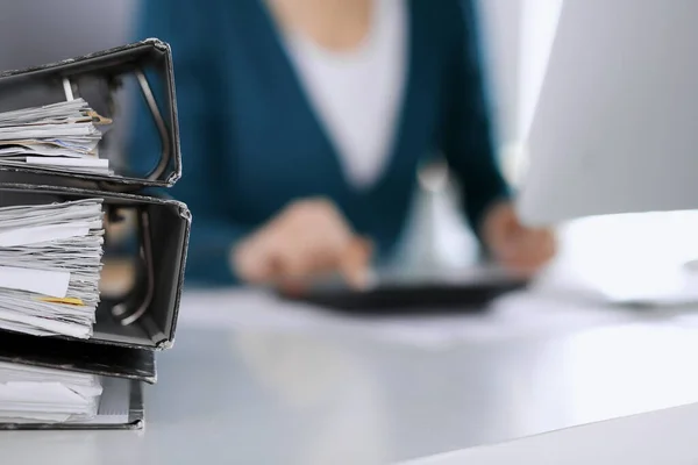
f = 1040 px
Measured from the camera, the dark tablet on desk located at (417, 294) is 33.7 inches away.
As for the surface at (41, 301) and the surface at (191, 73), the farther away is the surface at (191, 73).
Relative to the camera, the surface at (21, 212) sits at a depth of 23.7 inches.
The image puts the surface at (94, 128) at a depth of 24.0 inches.
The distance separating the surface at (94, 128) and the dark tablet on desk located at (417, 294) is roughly 13.3 inches.
